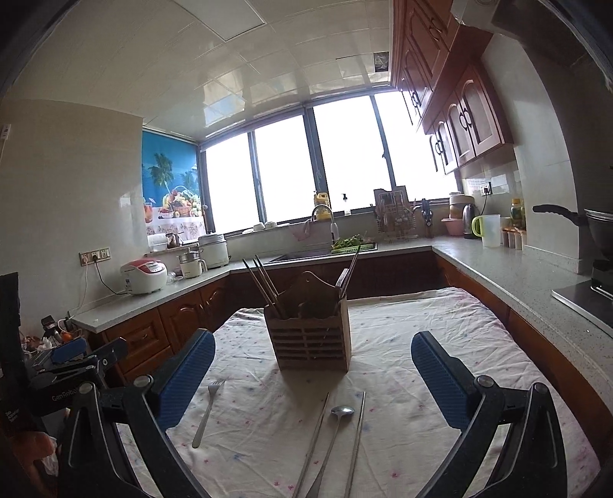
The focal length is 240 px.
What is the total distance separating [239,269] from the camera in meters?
1.691

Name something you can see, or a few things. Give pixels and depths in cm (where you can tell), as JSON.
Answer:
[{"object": "holder", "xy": [311, 337], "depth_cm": 41.4}, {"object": "spoon", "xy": [343, 411], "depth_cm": 29.1}, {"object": "pan", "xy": [598, 230]}]

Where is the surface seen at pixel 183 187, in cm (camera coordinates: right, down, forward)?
(-135.5, -79.8, 214.6)

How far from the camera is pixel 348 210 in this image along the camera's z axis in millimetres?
2044

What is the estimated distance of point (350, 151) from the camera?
2.039 meters

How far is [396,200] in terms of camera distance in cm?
166.9

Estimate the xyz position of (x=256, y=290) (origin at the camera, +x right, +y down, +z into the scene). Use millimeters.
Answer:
(-396, 197, 1671)

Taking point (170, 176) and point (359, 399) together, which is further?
point (170, 176)

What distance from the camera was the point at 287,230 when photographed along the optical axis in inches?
83.61

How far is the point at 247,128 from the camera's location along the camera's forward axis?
2.219 metres

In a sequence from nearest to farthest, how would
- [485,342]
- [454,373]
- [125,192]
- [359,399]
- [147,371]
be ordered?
[454,373] < [359,399] < [485,342] < [147,371] < [125,192]

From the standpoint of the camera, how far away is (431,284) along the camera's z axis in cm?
133.9

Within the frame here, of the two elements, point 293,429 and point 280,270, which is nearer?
point 293,429

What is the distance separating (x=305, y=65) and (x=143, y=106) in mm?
1362

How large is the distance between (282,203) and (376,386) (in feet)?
7.141

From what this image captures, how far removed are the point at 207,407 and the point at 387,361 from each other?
1.143ft

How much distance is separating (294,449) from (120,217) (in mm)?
1853

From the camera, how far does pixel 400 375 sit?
14.07 inches
